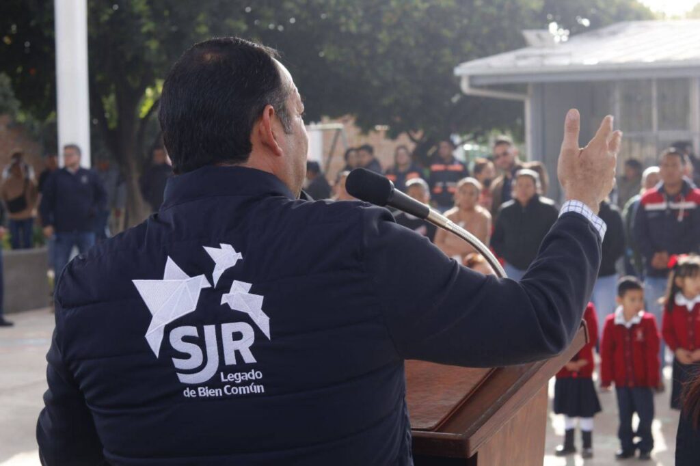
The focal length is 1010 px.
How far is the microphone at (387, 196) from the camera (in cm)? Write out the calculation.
Edge pixels: (346, 178), (428, 208)
Actual size across the view ~ 16.5 cm
Size in the image = sqrt((428 - 346)**2 + (208 - 178)**2) = 87 px
Depth = focal length * actual size / size in the image = 1010 * 16.5 / 87 = 191.6 cm
